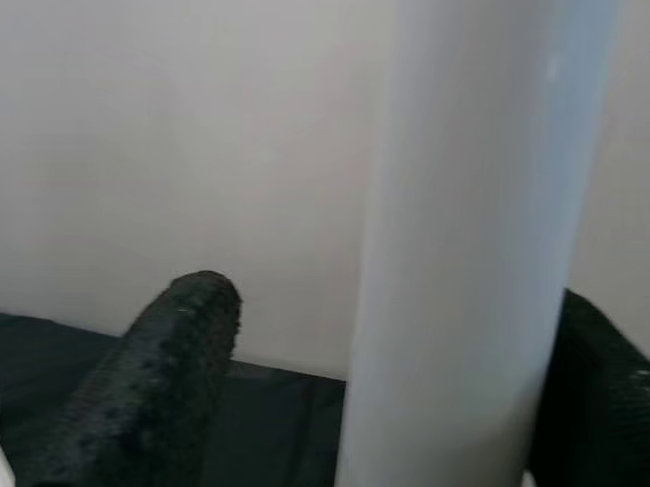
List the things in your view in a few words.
White cylinder, dark gripper fingers, pale wall, dark surface
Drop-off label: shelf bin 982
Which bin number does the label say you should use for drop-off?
The label says to use shelf bin 982.
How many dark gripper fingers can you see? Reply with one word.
Two
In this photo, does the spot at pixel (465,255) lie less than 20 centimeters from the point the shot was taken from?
yep
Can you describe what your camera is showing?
A smooth white cylindrical object stands between two dark, textured gripper fingers, with a plain pale wall and a dark surface behind.
